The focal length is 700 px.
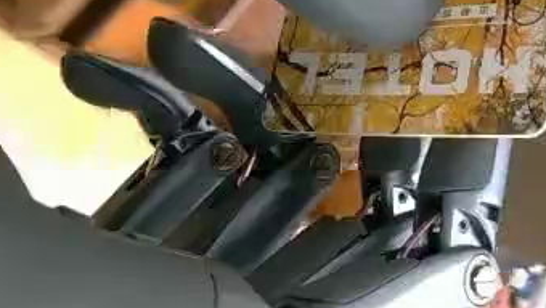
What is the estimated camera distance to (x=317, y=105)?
131 mm

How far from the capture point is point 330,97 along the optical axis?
5.09 inches

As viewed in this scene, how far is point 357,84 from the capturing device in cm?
12.6

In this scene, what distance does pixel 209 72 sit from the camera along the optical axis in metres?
0.150
